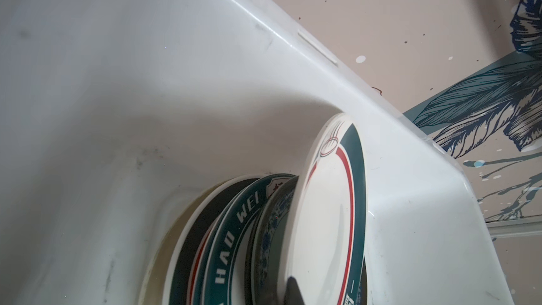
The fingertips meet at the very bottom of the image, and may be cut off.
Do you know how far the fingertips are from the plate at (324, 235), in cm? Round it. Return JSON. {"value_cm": 8}
